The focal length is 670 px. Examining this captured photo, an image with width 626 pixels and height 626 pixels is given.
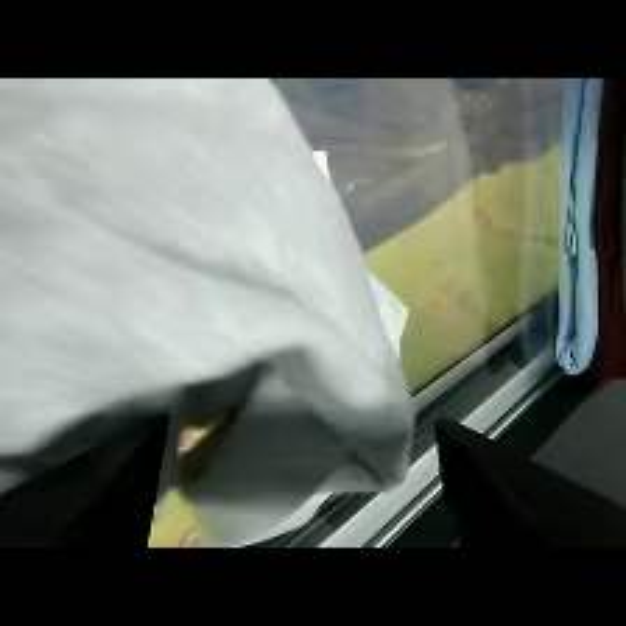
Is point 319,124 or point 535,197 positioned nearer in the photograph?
point 319,124

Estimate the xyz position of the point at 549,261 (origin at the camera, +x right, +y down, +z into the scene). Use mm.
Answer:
(228, -56, 596)

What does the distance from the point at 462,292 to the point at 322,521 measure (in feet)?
0.648

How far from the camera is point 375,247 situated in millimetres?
392

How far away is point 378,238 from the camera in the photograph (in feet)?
1.288

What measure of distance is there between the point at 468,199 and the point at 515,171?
0.079m

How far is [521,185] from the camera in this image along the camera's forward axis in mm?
532

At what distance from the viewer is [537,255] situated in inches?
22.69

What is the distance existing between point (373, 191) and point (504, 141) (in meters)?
0.175

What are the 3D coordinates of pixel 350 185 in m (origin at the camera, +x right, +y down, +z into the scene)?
(0.032, -0.075, 0.366)

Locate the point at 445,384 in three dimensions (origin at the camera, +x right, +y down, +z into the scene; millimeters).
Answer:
(110, 43, 479)

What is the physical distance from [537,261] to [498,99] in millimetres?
154

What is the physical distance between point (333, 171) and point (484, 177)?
178mm

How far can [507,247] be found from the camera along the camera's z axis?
0.529 metres

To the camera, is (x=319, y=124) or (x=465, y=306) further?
(x=465, y=306)

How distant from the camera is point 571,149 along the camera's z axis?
58.3cm

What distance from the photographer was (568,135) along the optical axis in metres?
0.578

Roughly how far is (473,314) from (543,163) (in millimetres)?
159

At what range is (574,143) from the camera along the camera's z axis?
1.905 feet

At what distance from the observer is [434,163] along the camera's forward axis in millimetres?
429
